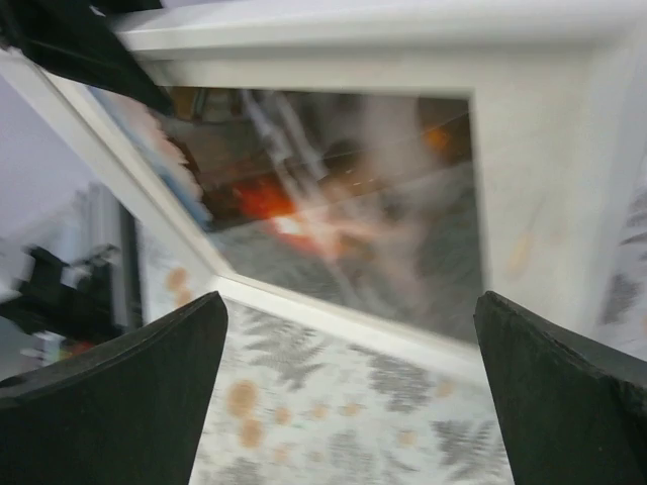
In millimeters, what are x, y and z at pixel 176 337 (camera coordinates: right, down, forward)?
(-36, 24, 111)

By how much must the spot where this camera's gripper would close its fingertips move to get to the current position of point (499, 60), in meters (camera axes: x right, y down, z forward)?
(0.059, -0.091, 0.016)

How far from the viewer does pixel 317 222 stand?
0.34 meters

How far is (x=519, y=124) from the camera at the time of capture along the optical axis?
181 mm

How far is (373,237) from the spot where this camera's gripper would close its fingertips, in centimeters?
17.0

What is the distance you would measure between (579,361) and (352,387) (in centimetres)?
38.8

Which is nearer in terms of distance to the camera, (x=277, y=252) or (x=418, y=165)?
(x=418, y=165)

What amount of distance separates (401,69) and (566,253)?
0.12 meters

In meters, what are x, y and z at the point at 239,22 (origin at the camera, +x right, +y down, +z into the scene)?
(-0.039, -0.103, 0.208)

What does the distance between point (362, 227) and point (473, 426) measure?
21.8cm

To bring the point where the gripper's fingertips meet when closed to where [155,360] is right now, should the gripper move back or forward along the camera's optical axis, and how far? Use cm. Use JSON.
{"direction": "back", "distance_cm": 4.9}

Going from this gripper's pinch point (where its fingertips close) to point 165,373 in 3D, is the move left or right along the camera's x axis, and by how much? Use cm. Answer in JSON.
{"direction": "left", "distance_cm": 4.6}

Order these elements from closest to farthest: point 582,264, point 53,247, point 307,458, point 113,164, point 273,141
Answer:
point 582,264 → point 273,141 → point 113,164 → point 307,458 → point 53,247

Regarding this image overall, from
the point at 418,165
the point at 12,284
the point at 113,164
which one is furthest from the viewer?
the point at 12,284

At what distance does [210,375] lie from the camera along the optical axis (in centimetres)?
13.7

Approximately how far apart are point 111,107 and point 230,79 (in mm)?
134

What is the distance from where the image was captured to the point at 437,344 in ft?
1.35

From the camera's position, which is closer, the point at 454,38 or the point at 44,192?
the point at 454,38

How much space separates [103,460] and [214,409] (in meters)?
0.46

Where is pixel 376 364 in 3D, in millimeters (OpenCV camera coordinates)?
(56, 126, 450)

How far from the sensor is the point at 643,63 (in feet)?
0.43

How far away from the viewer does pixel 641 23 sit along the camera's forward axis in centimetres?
12.6

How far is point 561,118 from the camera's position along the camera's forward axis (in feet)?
0.54

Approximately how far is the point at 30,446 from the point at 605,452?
0.09m

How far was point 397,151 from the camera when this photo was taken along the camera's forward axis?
235mm

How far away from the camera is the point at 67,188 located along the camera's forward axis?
833mm

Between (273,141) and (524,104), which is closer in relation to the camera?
(524,104)
